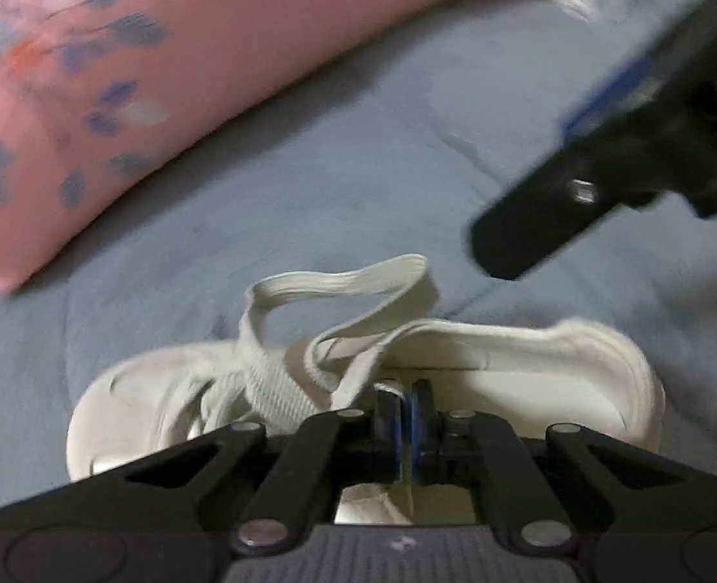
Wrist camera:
depth at point (x=701, y=465): 15.9 centimeters.
camera range to point (x=107, y=155): 29.6 centimeters.
nearest pick (point (x=534, y=239), point (x=525, y=98)): Point (x=534, y=239).
deeper object, point (x=337, y=11) vs point (x=173, y=334): Point (x=337, y=11).
true distance point (x=534, y=239) to point (x=701, y=465): 14.5 centimeters.
depth to point (x=157, y=289): 29.0 centimeters.
